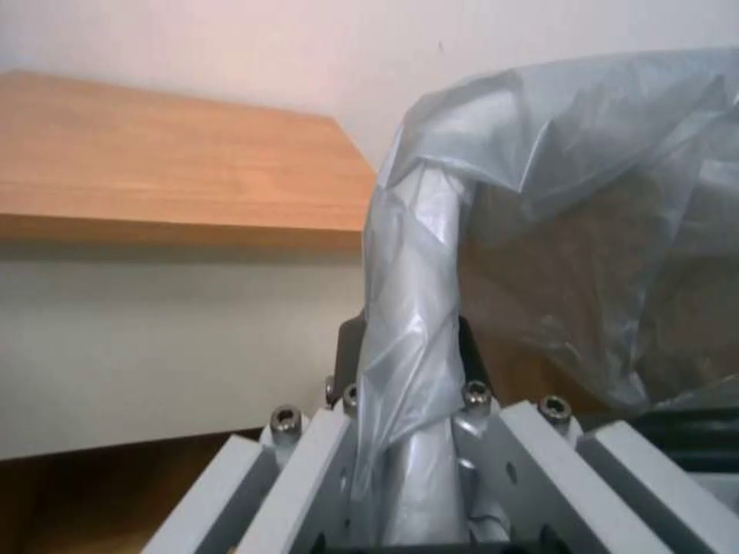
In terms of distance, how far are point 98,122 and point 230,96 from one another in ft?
0.63

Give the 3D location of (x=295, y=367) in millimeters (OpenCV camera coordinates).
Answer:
(-67, 60, 349)

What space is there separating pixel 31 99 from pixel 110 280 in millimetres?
238

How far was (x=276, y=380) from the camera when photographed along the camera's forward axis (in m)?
0.35

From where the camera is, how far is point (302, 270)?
31.1 cm

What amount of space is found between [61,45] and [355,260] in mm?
435

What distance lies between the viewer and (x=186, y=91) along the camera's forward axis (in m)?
0.51

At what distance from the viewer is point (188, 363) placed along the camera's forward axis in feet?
1.03

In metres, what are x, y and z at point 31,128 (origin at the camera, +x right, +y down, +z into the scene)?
(-0.297, -0.102, 0.325)

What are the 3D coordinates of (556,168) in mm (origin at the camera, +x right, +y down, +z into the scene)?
(69, -31, 134)

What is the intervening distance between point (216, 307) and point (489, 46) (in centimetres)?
55.4

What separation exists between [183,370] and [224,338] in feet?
0.13

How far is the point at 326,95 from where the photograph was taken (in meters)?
0.57

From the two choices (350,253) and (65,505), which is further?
(65,505)

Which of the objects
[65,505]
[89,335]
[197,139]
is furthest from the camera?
[65,505]

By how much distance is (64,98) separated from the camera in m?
0.40

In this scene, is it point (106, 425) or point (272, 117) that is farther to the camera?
point (272, 117)

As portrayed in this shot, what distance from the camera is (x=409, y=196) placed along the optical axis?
130 millimetres

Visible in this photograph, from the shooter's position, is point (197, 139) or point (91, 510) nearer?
point (197, 139)

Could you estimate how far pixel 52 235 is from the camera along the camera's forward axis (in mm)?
240

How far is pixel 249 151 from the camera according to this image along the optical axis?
0.38 m

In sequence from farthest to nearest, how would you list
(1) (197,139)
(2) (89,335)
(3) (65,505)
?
(3) (65,505)
(1) (197,139)
(2) (89,335)
